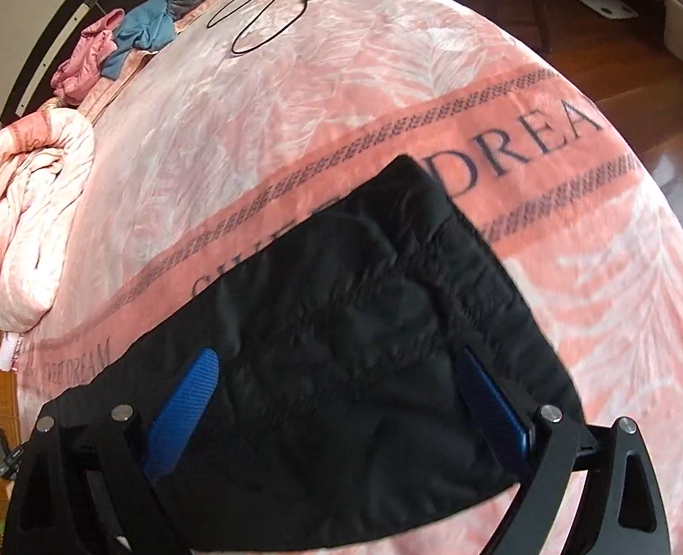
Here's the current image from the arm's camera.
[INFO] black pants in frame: YES
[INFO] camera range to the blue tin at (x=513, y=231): Blue tin not visible
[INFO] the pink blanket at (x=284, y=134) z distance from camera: 11 inches
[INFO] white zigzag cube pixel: No white zigzag cube in view
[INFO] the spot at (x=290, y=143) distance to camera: 11 inches
